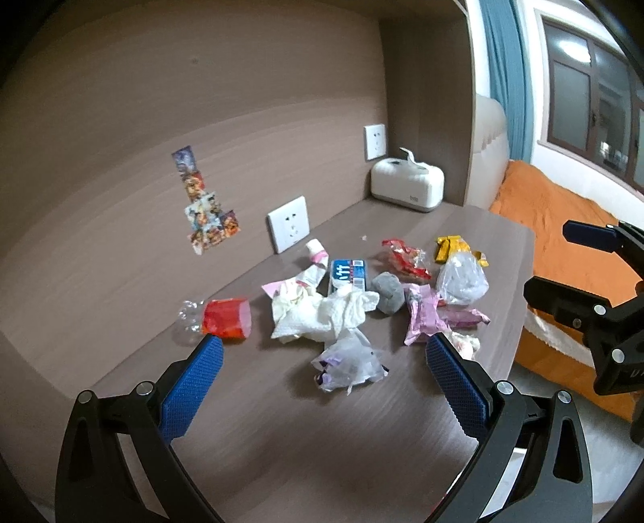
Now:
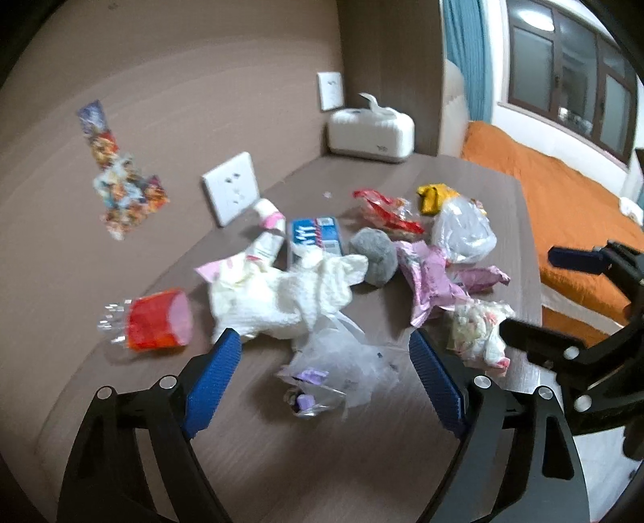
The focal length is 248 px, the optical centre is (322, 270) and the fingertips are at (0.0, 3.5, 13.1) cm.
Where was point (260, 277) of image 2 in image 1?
[307, 299]
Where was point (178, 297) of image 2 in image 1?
[242, 303]
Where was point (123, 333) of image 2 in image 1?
[199, 323]
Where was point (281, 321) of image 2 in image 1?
[318, 328]
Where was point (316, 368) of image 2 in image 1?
[335, 357]
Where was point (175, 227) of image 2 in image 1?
[242, 250]
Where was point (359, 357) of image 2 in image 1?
[361, 353]
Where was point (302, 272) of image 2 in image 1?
[336, 299]
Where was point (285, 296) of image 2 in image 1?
[323, 313]
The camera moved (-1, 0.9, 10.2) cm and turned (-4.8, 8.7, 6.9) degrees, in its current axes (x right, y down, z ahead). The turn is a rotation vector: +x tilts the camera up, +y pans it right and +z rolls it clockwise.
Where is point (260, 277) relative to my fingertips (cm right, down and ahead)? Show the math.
Same point in image 1: (307, 299)
Lens distortion: too large to triangulate
Estimated depth ~ 20.6 cm
Right of the camera ~ -5.3 cm
Down from the camera ~ 0.7 cm
From the fingertips = (right, down, depth) - fingertips = (-5.3, 0.7, 20.6) - (0.0, 3.5, 13.1) = (-5.3, -2.8, 7.5) cm
Would the fingertips close on that exact spot? no
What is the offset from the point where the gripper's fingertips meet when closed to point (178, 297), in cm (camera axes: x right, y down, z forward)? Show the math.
Same point in image 1: (242, 303)
Lens distortion: too large to triangulate
Estimated depth ~ 22.1 cm
Right of the camera ~ -14.7 cm
Down from the camera ~ 2.8 cm
From the fingertips = (right, down, depth) - fingertips = (-14.7, 2.8, 22.1) - (0.0, 3.5, 13.1) = (-14.7, -0.7, 9.0) cm
Would the fingertips close on that exact spot? no
